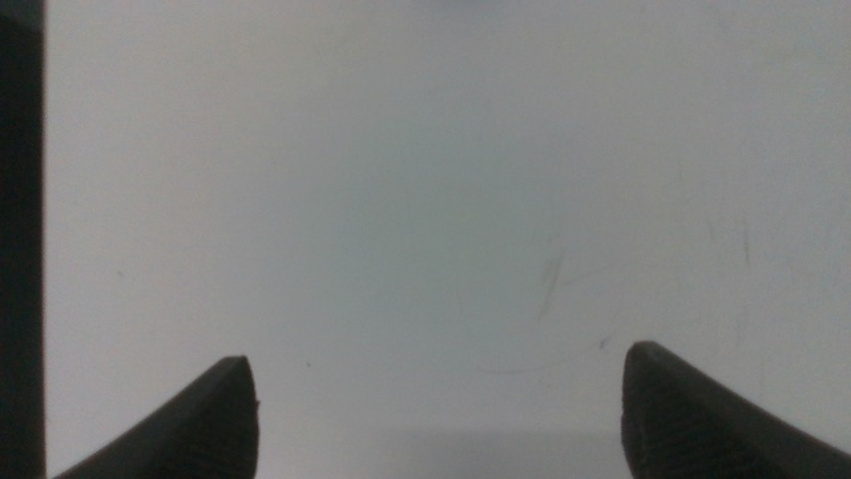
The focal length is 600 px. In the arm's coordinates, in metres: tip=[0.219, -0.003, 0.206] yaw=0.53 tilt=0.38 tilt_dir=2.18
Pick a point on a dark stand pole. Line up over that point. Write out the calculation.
Dark stand pole: pixel (24, 381)
Where the gripper would land: (450, 295)
Offset right in the image ≈ -0.222 m
Offset up in the image ≈ -0.036 m
Image right, in the arm's axes = (cos(yaw), sin(yaw)) = (cos(0.53), sin(0.53)) = (0.863, 0.506)
Image up, in the arm's axes = (-sin(yaw), cos(yaw)) = (-0.506, 0.863)
Move = offset right · image right + offset up · image up = -0.222 · (0.863, 0.506) + (-0.036) · (-0.506, 0.863) = (-0.173, -0.143) m
Target = tip + move = (0.219, -0.003) + (-0.173, -0.143) = (0.046, -0.146) m
Length of the move = √((-0.173)² + (-0.143)²) = 0.224 m
Lined up to begin with (within 0.02 m)? 0.224 ≥ 0.02, so no
